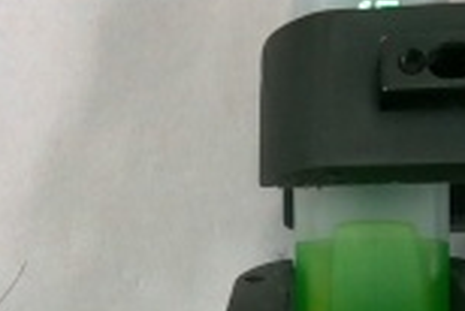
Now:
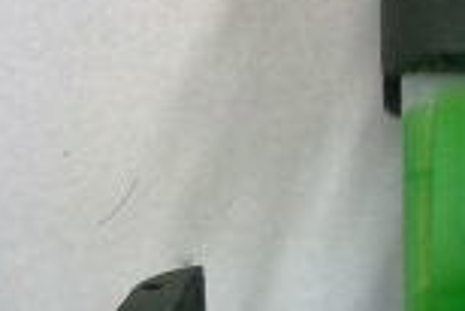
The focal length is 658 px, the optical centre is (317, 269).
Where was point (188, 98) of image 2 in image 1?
[83, 165]
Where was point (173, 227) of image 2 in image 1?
out of view
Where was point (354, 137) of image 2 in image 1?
[276, 198]
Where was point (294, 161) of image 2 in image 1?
[208, 230]
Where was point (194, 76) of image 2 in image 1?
[89, 140]
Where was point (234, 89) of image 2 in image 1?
[135, 152]
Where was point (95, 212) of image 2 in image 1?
out of view
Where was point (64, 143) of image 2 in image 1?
out of view
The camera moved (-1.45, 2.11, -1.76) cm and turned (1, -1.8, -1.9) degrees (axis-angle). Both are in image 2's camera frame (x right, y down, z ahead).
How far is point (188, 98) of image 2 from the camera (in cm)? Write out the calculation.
In image 1: (83, 165)
Lens distortion: small
Without the rotation = (83, 165) rotated by (-1, 1.8, 1.9) degrees = (110, 171)
Parallax in x = 110 − 188 = -78 px
Pixels from centre = 110 − 317 = -207 px
Depth = (focal length × move right − pixels from centre × move ahead) / parallax = (658 × (-1.45) − (-207) × (-1.76)) / (-78) = (-954.1 − 364.32) / (-78) = -1318.42 / (-78) = 16.9 cm
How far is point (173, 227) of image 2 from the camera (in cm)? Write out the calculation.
In image 1: out of view, so can't triangulate
Depth by eye ≈ 16.5 cm
